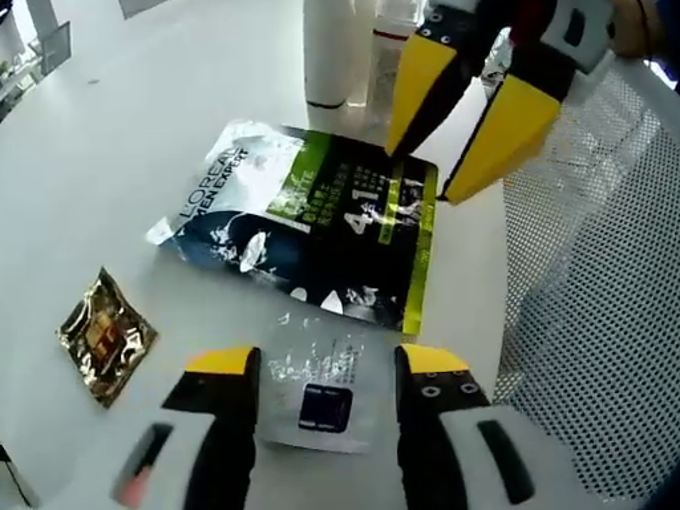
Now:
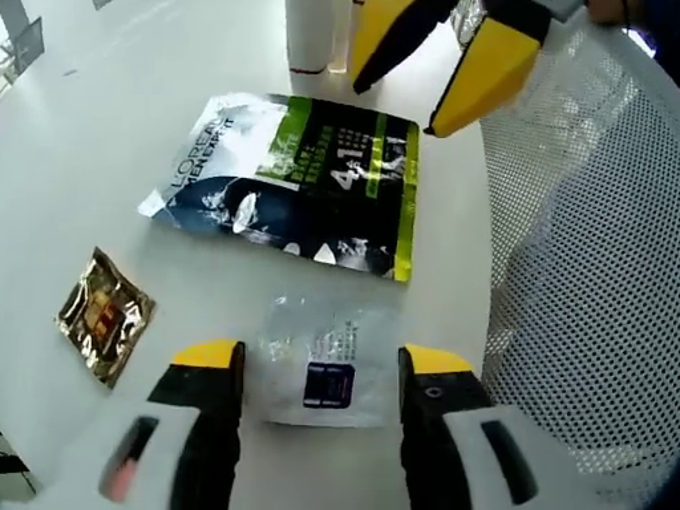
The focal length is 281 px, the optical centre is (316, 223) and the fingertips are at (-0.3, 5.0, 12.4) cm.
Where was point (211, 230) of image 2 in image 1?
[218, 266]
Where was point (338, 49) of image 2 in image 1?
[357, 83]
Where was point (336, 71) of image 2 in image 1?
[355, 104]
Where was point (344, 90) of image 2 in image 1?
[362, 127]
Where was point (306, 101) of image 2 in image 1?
[323, 136]
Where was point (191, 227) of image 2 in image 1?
[198, 261]
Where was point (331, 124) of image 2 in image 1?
[348, 162]
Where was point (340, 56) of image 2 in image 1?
[360, 90]
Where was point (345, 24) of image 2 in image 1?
[366, 56]
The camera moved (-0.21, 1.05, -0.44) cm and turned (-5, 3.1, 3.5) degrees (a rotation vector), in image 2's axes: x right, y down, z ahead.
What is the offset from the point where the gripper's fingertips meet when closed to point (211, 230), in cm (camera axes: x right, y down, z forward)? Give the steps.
Same point in image 1: (218, 266)
Lens distortion: too large to triangulate
Depth ≈ 14.5 cm
Right of the camera ≈ -5.7 cm
Down from the camera ≈ 0.4 cm
Offset = (right, down, depth) - fingertips = (-5.7, 0.4, 14.5) - (-0.3, 5.0, 12.4) = (-5.4, -4.6, 2.1) cm
If I closed now, would that point be between the fingertips? no
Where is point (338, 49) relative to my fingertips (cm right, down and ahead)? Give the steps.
Same point in image 1: (357, 83)
Lens distortion: too large to triangulate
Depth ≈ 16.5 cm
Right of the camera ≈ 1.4 cm
Down from the camera ≈ -11.8 cm
Offset = (right, down, depth) - fingertips = (1.4, -11.8, 16.5) - (-0.3, 5.0, 12.4) = (1.7, -16.8, 4.1) cm
If I closed now, would that point be between the fingertips? no
